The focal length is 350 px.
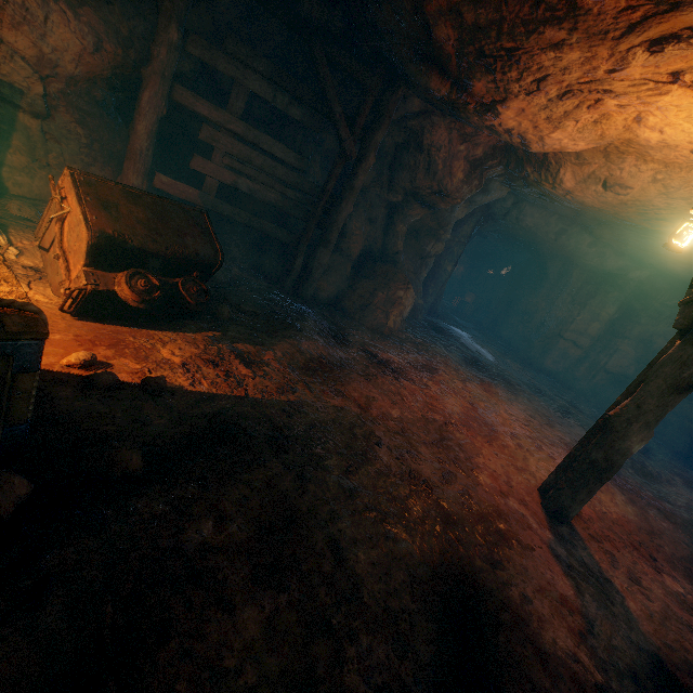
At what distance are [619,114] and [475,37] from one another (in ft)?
8.68

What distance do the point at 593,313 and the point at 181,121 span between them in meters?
14.6

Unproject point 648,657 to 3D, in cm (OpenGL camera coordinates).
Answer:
(255, -263, -293)

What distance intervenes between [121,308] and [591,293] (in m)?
15.6

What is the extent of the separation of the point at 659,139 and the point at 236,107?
21.4 ft

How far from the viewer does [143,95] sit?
5039 mm

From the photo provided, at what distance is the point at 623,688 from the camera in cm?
252

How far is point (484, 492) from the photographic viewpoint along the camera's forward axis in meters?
4.07

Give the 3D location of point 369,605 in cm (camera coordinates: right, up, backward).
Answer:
(15, -162, -216)

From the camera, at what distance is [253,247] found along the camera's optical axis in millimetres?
7965

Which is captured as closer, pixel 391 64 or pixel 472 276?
pixel 391 64

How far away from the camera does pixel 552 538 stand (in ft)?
12.7

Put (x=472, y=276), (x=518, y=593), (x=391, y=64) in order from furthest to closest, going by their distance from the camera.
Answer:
(x=472, y=276) > (x=391, y=64) > (x=518, y=593)

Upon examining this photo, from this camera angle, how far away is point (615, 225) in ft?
34.4

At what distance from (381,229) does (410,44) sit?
176 inches

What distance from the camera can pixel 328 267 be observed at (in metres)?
8.01

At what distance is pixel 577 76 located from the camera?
3.97 metres

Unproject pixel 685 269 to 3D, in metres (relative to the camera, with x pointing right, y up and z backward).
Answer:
(10.48, 2.39, -10.70)

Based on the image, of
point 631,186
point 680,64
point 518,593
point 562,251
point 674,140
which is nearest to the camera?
point 518,593

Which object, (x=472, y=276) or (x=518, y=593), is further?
(x=472, y=276)

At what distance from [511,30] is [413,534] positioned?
4949mm

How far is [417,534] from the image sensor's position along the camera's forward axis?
2926 millimetres

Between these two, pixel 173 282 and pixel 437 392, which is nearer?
pixel 173 282
